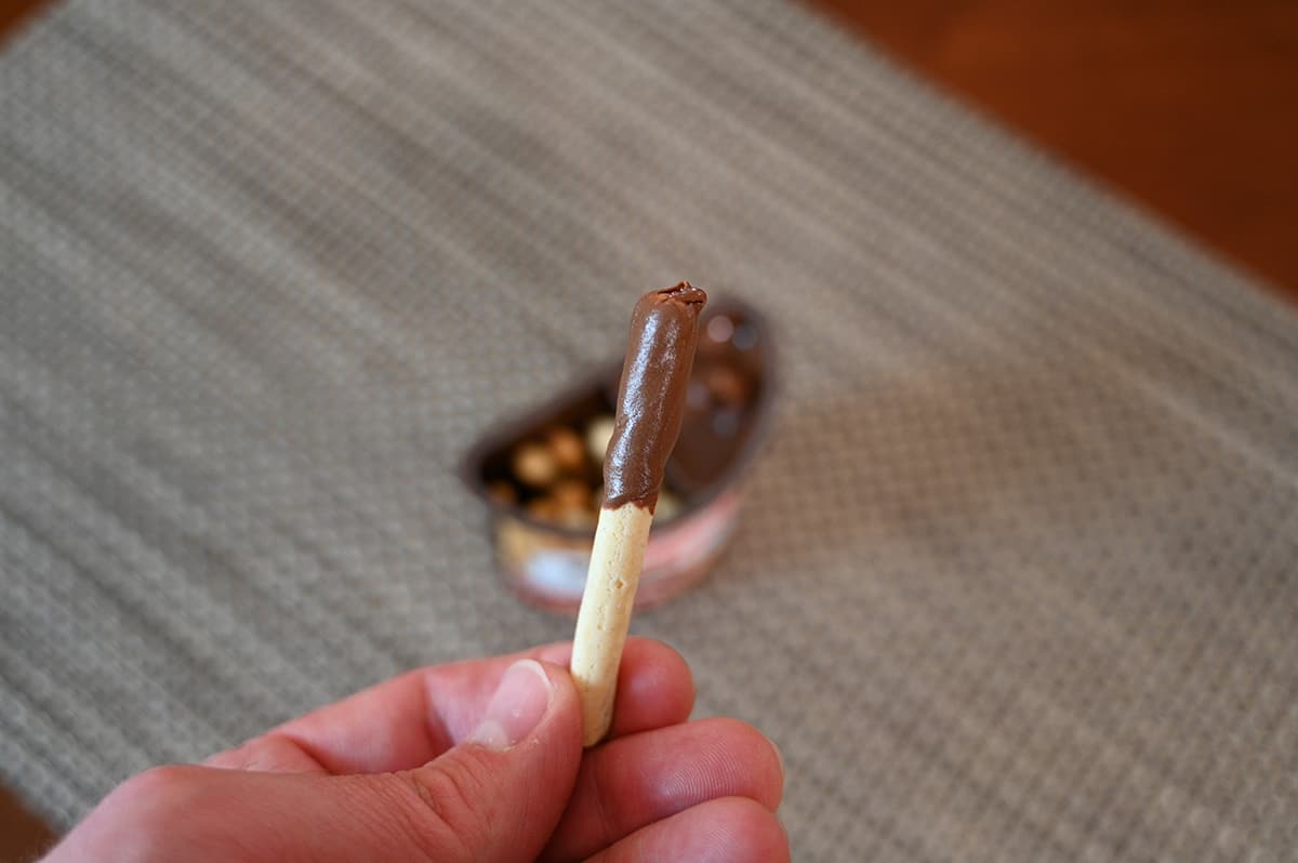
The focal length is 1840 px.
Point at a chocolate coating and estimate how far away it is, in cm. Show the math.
Position in the image: (650, 394)
Opposite edges: (627, 502), (681, 281)
Size in the image = √((681 - 627)² + (502 - 281)²) = 228 px
Physical size ≈ 3.3 cm
Distance from the camera = focal length × physical size / size in the image = 1840 × 3.3 / 228 = 26.6 cm
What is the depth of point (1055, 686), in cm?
43.0
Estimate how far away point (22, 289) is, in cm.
48.1
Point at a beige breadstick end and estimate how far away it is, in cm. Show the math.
Position in the image: (608, 612)
Opposite edges: (586, 745), (625, 504)
Size in the image = √((625 - 586)² + (745 - 504)²) = 244 px
Physical size ≈ 3.9 cm
Distance from the camera = focal length × physical size / size in the image = 1840 × 3.9 / 244 = 29.4 cm
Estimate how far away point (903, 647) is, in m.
0.434
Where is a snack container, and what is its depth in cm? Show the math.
Position in the image: (687, 473)
Opposite edges: (500, 571), (772, 374)
Size in the image = √((772 - 500)² + (571 - 374)²) = 336 px
Physical size ≈ 7.9 cm
Distance from the camera = focal length × physical size / size in the image = 1840 × 7.9 / 336 = 43.3 cm
